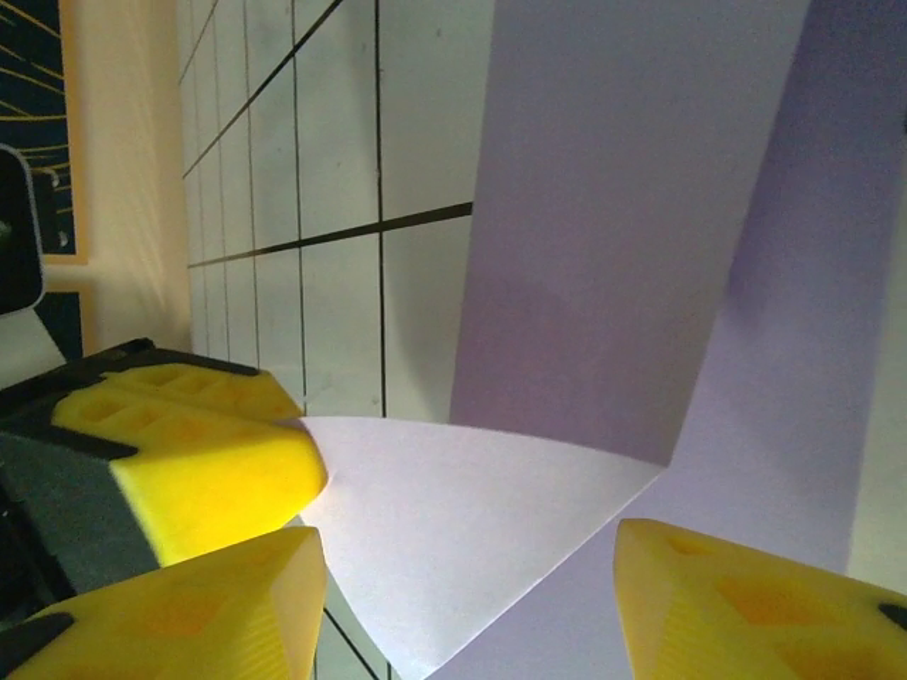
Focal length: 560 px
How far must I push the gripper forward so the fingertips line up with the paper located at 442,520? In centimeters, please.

2.5 cm.

